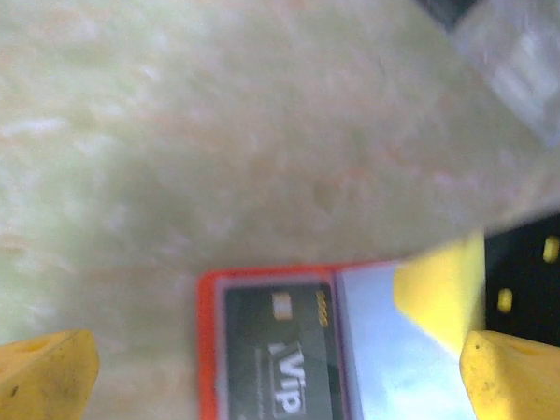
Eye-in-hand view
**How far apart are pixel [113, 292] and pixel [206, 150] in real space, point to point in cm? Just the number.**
8.6

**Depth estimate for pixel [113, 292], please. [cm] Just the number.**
17.0

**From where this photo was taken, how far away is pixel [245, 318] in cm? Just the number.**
16.6

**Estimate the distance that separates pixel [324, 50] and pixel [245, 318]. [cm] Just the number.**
17.5

